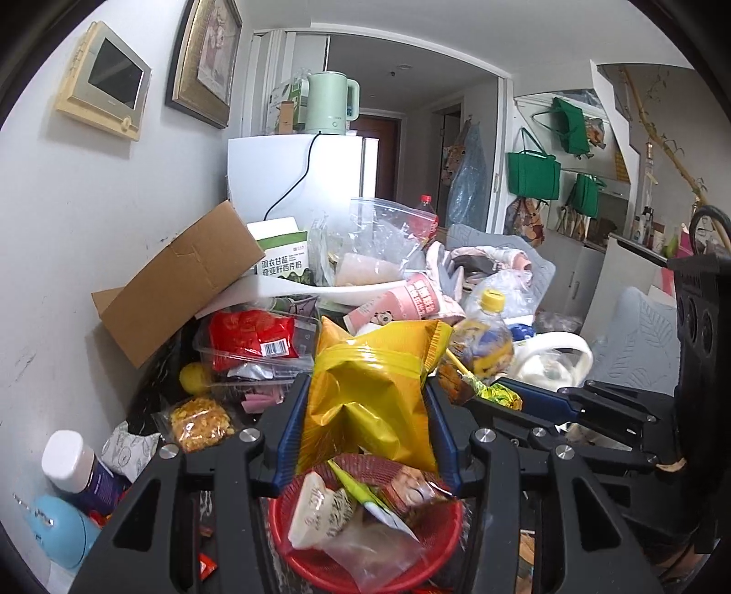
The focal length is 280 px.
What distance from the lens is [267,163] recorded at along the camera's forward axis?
2.523ft

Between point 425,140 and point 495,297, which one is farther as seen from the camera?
point 425,140

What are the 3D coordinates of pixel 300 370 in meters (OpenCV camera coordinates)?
(-0.094, 0.090, 0.401)

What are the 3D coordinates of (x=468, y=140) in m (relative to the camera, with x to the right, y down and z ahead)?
(0.839, -1.345, 1.839)

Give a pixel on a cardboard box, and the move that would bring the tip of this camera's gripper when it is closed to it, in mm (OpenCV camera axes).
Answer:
(183, 279), offset (-210, -70, 147)

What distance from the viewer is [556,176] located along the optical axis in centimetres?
146.6

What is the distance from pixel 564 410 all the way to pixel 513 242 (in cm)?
68.8

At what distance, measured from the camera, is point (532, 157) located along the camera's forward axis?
4.655ft

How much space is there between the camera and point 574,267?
1615 mm

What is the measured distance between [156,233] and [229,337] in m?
0.328

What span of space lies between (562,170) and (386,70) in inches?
65.24

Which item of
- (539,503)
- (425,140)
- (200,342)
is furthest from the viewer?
(425,140)

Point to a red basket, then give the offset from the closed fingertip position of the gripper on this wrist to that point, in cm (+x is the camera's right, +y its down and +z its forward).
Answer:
[449, 528], offset (7.8, 16.4, 5.7)

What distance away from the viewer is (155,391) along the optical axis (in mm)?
366

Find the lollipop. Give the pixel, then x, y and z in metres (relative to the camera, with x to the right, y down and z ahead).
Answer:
(494, 394), at (0.073, 0.048, 0.141)

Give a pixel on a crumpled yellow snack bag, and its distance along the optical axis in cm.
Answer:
(370,402), 9.1 cm

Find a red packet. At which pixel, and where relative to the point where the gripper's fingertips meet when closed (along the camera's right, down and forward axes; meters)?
(251, 338), offset (-0.170, 0.010, 0.271)

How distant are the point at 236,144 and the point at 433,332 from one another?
36.08 inches

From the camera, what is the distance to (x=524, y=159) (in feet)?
4.710

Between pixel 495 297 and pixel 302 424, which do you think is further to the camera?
pixel 495 297

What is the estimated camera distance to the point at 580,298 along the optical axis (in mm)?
1563

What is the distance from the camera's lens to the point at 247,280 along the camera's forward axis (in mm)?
451
